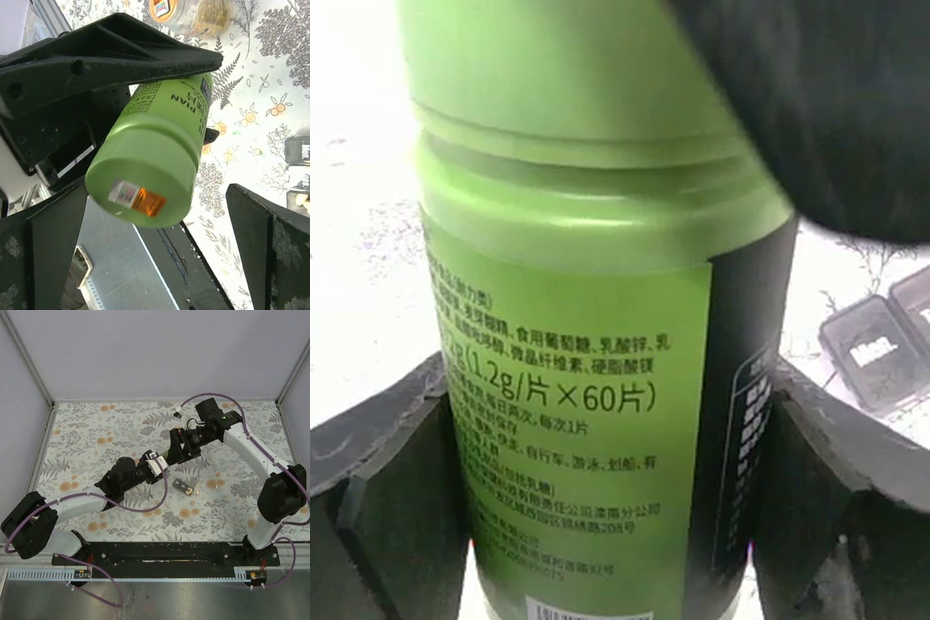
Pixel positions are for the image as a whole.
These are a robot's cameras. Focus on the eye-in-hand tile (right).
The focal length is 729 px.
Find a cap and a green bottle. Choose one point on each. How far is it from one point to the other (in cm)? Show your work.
Cap: at (543, 12), depth ~ 6.2 cm
Green bottle: at (580, 365), depth ~ 8.2 cm
Difference in the image plane ~ 3.3 cm
Depth difference = 8.2 - 6.2 = 2.0 cm
Straight-line distance = sqrt(difference in the image plane**2 + depth difference**2) = sqrt(3.3**2 + 2.0**2) = 3.9 cm
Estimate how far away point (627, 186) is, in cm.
7.2
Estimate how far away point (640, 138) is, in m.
0.068
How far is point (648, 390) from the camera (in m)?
0.084
